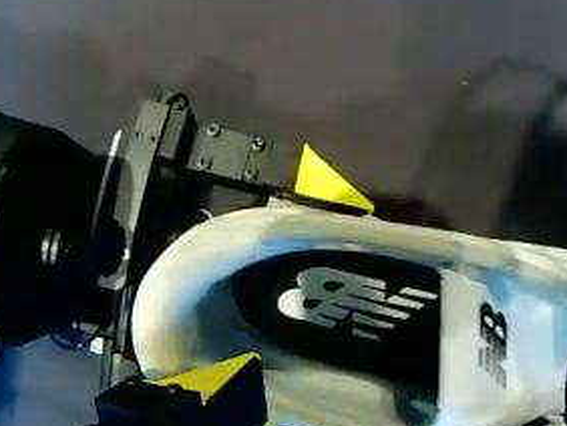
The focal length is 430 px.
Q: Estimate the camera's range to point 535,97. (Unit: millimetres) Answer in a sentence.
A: Judging by eye, point 535,97 is 197 mm from the camera.
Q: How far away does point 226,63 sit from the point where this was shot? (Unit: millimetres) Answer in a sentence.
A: The picture puts point 226,63 at a depth of 227 mm.
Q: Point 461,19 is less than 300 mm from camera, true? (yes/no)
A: Yes.
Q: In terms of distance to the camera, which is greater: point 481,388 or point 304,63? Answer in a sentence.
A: For point 481,388 versus point 304,63, the deeper object is point 304,63.
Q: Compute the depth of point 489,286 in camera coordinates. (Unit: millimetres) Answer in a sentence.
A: The estimated depth of point 489,286 from the camera is 107 mm.
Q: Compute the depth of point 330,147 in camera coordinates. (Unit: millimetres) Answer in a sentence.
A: Point 330,147 is at a depth of 214 mm.
